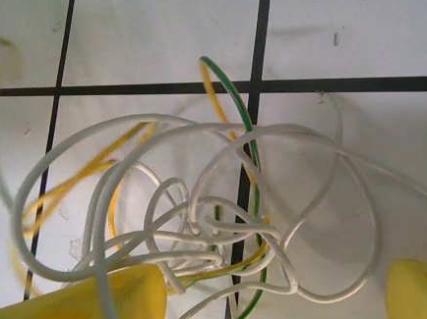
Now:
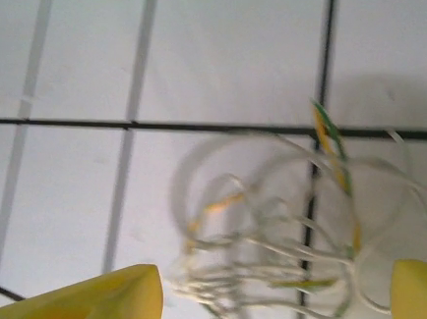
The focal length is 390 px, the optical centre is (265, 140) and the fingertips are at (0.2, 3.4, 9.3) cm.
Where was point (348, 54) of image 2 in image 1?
[286, 3]
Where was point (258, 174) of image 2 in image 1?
[180, 150]
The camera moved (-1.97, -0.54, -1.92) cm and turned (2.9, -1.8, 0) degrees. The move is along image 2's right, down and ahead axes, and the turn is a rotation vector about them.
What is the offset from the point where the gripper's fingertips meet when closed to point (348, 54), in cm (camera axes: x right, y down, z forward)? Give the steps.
In image 1: (286, 3)
Lens distortion: small
Without the rotation = (286, 3) rotated by (-2.9, 1.8, 0) degrees = (298, 25)
Disparity in x = 298 − 348 = -50 px
Pixels from centre = 298 − 265 = 33 px
Depth = (focal length × move right − pixels from centre × move ahead) ÷ disparity = (390 × (-1.97) − 33 × (-1.92)) ÷ (-50) = (-768.3 − (-63.36)) ÷ (-50) = -704.94 ÷ (-50) = 14.1 cm
Right of the camera = (x − centre x) × depth ÷ focal length = (348 − 265) × 14.1 ÷ 390 = 3.0 cm
Down from the camera = (y − centre y) × depth ÷ focal length = (54 − 140) × 14.1 ÷ 390 = -3.1 cm
Offset = (right, down, depth) − fingertips = (3.0, -3.1, 14.1) − (0.2, 3.4, 9.3) = (2.8, -6.5, 4.8) cm
Between the fingers? no
